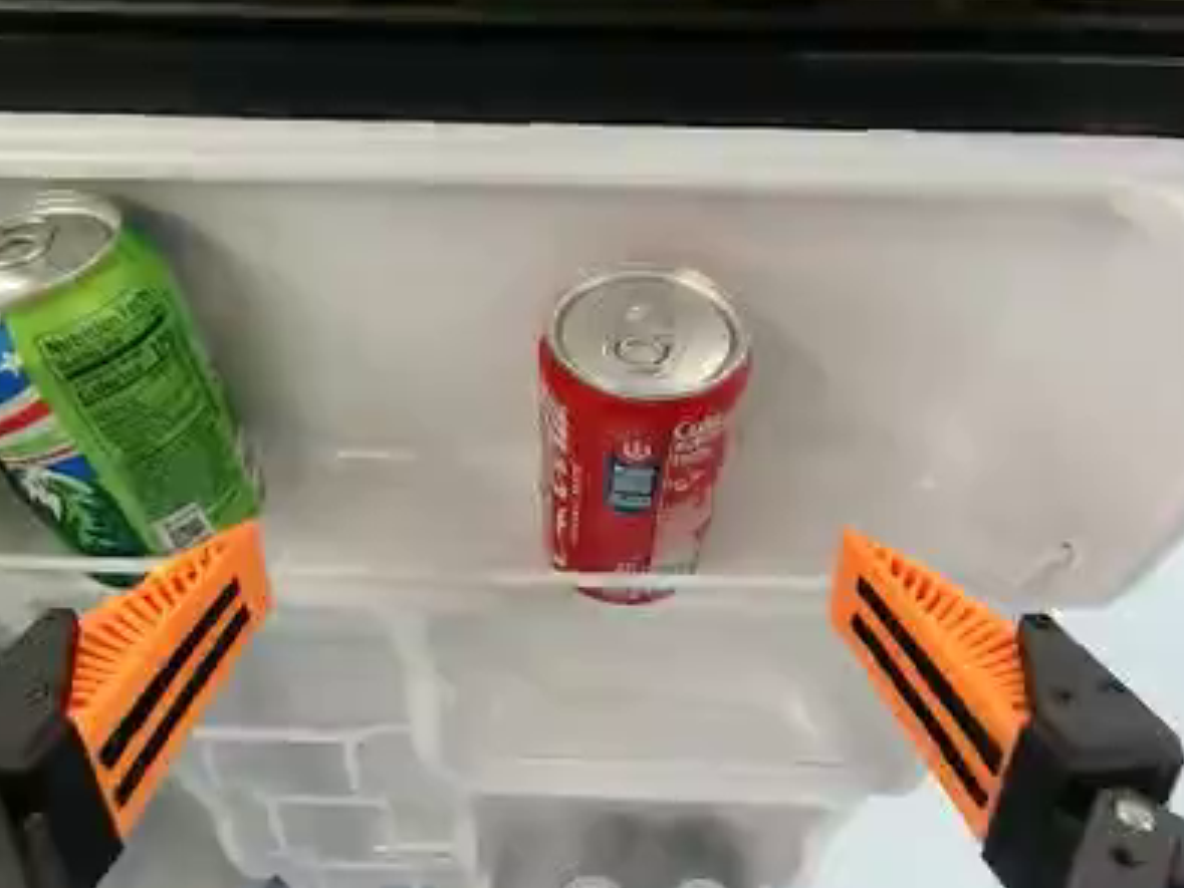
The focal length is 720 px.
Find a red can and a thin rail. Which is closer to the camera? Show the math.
Red can: at (643, 428), depth ≈ 18.0 cm
Thin rail: at (402, 579), depth ≈ 22.5 cm
Compare the depths: 18.0 < 22.5
Answer: red can
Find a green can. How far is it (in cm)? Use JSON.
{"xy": [112, 389], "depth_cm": 19.0}
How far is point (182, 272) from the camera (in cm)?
22.6
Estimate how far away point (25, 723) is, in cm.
10.8
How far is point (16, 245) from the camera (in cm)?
18.7
